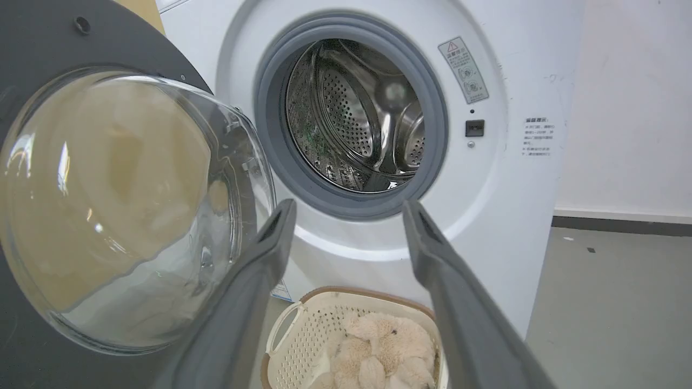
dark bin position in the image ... Dark bin not visible.
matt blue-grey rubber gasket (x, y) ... (269, 135)
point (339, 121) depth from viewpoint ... 84.5 centimeters.
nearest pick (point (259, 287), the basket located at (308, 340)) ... Point (259, 287).
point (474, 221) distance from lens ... 38.9 centimeters.
